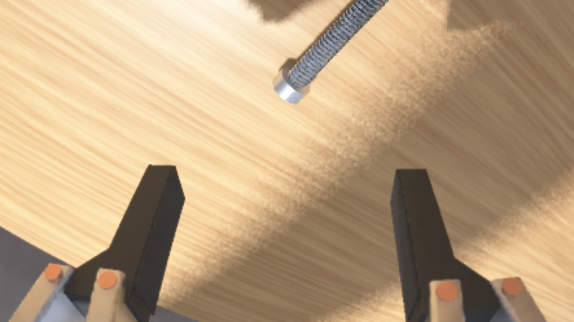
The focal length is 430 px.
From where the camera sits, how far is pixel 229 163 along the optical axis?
0.231 meters

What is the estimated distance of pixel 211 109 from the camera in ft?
0.676

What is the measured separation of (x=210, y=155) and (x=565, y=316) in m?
0.385

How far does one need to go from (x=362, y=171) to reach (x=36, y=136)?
0.192 meters

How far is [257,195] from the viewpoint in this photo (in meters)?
0.248

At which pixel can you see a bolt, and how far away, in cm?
(332,42), 16.3 cm

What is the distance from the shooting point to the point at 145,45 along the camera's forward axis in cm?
18.3

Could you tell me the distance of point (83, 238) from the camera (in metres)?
0.302

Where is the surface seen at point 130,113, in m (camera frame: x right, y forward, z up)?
(-0.081, 0.212, 0.024)

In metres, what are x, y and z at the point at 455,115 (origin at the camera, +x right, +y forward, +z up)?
(0.081, 0.196, 0.022)

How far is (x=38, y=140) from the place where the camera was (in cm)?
23.3

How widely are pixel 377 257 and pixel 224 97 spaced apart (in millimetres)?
157

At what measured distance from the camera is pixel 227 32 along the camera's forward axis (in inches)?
6.95

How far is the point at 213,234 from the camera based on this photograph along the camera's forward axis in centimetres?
27.9
